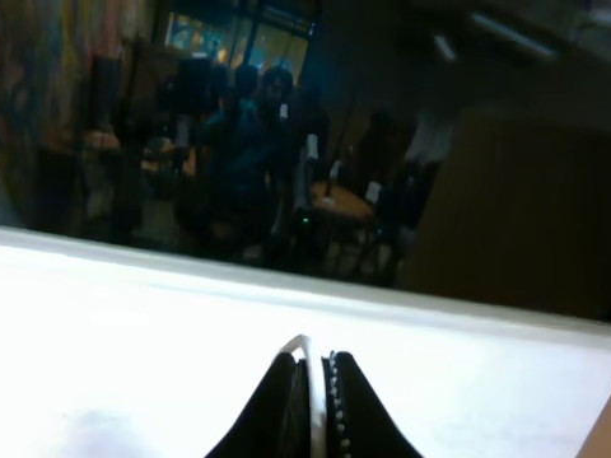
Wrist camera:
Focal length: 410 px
How far away does the point at (85, 233) sit from the point where this was shot? Give it in inches. Leave out the unit.
22.3
How far away does the point at (164, 190) sit from the point where this was shot? Give it in inches. Leave out the unit.
22.4
How far away does the point at (242, 335) sit from the point where this was shot? Give it in inches. Leave out the unit.
22.2
How far away does the point at (332, 339) sit from the point where this was shot? Give it in inches. Leave out the unit.
24.1
How far away does the point at (495, 234) sit from the point where this was shot? Give it in inches. Leave out the unit.
27.5
How far away does the point at (605, 223) sit from the point where this was shot? Give it in inches. Leave out the unit.
28.5
